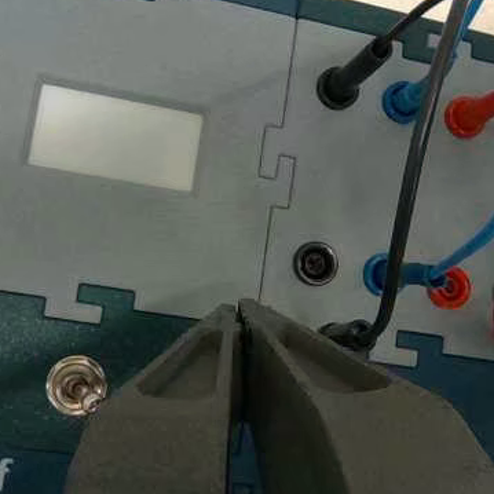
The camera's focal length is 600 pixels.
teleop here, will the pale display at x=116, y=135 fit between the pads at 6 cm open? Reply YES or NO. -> YES.
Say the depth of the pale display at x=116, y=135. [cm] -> 17 cm.
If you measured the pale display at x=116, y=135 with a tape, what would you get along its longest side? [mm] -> 48 mm.
